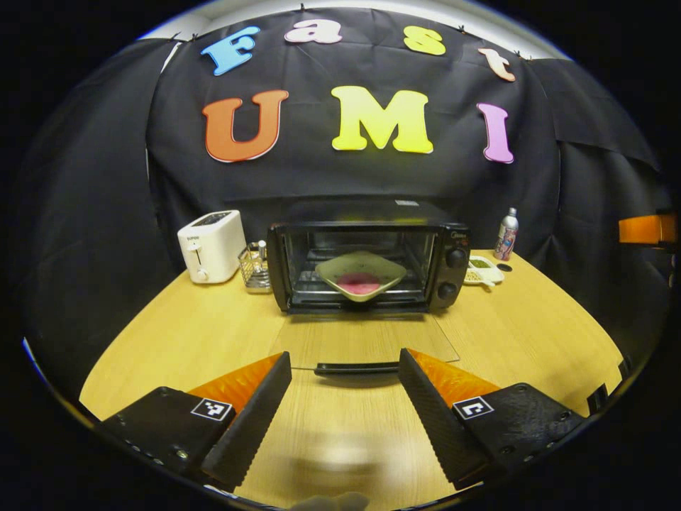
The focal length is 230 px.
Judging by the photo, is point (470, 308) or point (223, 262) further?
point (223, 262)

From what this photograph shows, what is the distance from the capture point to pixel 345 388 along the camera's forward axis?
252 millimetres

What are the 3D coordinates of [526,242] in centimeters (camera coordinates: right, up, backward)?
(82.4, 7.4, -75.9)

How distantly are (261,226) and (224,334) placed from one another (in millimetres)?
461

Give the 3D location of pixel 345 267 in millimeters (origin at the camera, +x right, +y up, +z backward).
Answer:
(9, -26, -448)

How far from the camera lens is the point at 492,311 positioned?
37.3 cm

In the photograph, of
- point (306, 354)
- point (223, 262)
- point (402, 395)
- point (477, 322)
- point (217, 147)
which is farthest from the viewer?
point (217, 147)

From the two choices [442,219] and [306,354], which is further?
[442,219]

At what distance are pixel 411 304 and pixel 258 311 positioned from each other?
290mm

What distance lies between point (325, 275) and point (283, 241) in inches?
4.55

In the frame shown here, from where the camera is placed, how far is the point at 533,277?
0.478 m

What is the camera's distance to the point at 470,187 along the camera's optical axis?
68.6cm

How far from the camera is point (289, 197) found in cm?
68.8

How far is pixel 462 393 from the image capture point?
7.7 centimetres

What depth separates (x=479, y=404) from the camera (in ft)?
0.194

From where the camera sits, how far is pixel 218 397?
0.076 metres

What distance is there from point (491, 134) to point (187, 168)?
1.112 meters

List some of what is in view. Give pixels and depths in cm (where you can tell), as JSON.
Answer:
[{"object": "white toaster", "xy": [211, 245], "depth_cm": 45.3}, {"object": "small wire rack", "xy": [255, 268]}, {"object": "black electric oven", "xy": [368, 212], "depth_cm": 39.5}]
